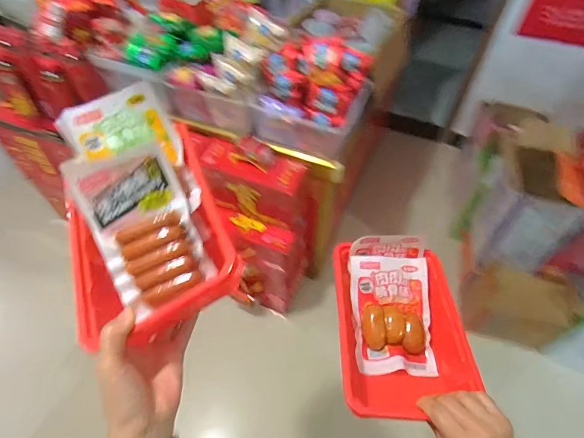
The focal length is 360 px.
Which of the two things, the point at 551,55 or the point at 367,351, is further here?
the point at 551,55

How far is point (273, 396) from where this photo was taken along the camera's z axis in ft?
4.382

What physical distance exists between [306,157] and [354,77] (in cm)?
26.8

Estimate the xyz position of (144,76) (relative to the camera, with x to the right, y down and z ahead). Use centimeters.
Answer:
(-50.1, -48.3, 122.6)

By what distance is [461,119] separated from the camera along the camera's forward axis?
6.824 feet

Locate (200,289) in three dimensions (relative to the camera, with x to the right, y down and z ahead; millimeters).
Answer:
(-84, 65, 333)

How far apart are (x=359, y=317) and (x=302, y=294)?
92.9cm

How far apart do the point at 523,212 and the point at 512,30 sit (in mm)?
1037

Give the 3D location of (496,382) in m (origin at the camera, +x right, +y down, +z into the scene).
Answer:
(0.887, 0.712, 1.566)

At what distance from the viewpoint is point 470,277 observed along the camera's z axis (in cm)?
150.4

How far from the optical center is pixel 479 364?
1.618m

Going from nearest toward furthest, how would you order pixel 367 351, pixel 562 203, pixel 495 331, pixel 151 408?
pixel 151 408
pixel 367 351
pixel 562 203
pixel 495 331

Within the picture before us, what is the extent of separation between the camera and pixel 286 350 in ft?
4.608

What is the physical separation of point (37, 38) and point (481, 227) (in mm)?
1661

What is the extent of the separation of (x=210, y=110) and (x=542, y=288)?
4.431 feet

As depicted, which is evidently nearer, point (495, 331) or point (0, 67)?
point (0, 67)

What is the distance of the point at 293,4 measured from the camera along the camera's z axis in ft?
5.171

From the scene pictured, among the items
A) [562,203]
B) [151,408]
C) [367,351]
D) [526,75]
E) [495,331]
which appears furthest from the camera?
[526,75]

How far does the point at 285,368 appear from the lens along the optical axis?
4.521ft

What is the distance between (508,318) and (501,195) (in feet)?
1.736

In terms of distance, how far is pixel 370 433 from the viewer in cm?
116.4

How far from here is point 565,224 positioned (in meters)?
1.157
